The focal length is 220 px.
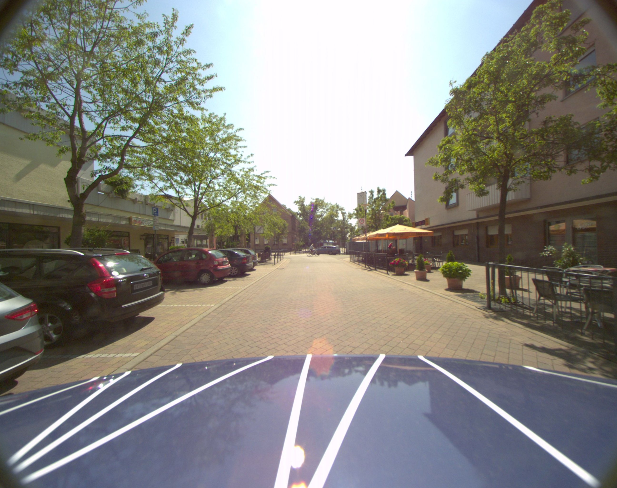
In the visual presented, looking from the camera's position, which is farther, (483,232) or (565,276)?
(483,232)

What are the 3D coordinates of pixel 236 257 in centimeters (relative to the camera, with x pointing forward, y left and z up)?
(1114, 376, -59)

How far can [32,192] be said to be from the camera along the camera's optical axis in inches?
398

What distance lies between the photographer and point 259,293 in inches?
304

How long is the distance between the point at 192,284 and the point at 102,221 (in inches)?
254

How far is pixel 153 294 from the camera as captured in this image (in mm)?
4466

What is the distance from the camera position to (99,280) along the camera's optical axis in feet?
11.5

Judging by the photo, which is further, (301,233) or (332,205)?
(332,205)

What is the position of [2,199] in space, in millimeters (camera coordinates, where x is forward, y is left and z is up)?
(9091, 12909, 1985)

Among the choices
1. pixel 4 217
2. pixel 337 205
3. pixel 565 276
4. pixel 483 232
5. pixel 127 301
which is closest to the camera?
pixel 127 301

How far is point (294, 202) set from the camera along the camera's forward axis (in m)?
58.5

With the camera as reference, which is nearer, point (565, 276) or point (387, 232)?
point (565, 276)

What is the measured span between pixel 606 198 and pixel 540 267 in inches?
167

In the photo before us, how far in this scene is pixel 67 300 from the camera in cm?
316

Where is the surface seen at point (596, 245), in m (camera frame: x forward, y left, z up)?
(8.02, -10.64, 0.04)

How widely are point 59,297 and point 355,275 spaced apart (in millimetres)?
10046

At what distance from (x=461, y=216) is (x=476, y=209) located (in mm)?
2908

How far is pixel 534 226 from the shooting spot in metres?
10.5

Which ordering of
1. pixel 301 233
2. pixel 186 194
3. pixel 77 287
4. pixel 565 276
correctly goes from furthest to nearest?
pixel 301 233
pixel 186 194
pixel 565 276
pixel 77 287

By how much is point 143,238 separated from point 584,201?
24.0 metres

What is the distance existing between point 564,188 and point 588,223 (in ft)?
5.68

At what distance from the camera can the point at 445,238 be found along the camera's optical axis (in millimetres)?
18630

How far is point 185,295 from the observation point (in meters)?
7.71
